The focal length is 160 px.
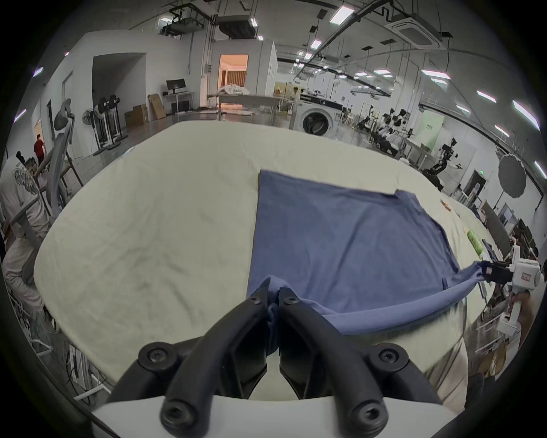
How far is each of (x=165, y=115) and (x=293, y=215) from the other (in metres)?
5.783

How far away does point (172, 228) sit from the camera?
0.250 m

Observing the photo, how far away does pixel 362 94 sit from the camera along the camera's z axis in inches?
213.28

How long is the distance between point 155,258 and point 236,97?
80.21 inches

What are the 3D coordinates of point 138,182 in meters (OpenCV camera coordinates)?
(-0.360, -0.099, 0.324)

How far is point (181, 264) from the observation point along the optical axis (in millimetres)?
208

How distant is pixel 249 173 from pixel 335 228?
0.852ft

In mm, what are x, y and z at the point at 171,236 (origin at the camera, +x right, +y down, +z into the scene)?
(-174, 30, 237)

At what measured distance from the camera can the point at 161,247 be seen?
0.719 ft

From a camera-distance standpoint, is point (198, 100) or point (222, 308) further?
point (198, 100)

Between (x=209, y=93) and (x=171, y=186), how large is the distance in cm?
713.6

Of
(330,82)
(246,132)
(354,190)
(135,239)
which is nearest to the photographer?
(135,239)

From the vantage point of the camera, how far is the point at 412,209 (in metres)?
0.421

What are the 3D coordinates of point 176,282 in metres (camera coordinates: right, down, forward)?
(-0.136, 0.088, 0.187)

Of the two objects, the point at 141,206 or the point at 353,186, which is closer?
the point at 141,206

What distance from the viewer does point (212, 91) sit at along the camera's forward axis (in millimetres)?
4841

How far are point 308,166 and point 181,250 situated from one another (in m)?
0.455

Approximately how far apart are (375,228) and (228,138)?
2.093 feet

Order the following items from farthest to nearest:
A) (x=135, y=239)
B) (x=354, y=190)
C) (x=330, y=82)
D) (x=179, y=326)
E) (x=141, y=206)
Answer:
(x=330, y=82) → (x=354, y=190) → (x=141, y=206) → (x=135, y=239) → (x=179, y=326)

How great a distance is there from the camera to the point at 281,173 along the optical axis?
1.477 feet

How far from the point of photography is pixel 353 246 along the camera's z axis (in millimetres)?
295

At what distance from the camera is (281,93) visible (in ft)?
17.410
